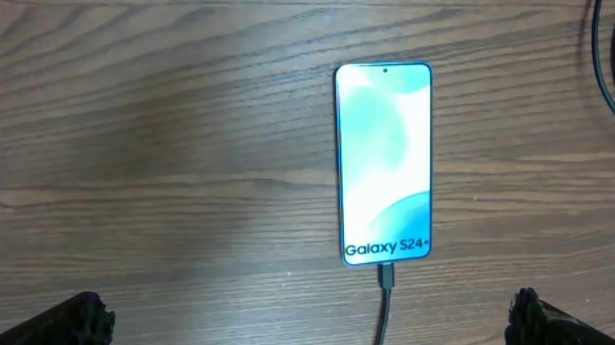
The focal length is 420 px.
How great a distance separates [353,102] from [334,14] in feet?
0.215

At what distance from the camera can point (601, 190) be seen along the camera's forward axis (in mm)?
376

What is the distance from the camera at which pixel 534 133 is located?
0.355 meters

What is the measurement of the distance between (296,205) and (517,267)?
0.211 metres

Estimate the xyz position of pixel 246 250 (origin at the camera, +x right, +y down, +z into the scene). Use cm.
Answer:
(-4.7, 6.1, 33.3)

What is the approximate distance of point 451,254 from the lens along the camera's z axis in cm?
36.3

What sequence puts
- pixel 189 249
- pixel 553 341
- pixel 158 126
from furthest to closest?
pixel 189 249
pixel 158 126
pixel 553 341

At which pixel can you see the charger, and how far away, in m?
(381,322), 0.363 m

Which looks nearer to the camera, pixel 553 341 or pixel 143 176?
pixel 553 341

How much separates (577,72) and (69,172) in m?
0.409

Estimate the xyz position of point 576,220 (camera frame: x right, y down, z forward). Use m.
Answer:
(0.244, 0.044, 0.378)

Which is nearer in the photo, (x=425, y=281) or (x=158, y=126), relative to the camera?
(x=158, y=126)

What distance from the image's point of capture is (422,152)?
33.2 centimetres

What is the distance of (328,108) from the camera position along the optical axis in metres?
0.323

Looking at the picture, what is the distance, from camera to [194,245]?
325 millimetres

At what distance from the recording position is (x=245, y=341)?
0.347 m

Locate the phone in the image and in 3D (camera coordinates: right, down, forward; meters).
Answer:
(387, 165), at (0.062, -0.005, 0.330)

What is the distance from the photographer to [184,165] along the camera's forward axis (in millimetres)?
313

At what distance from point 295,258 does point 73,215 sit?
0.547ft
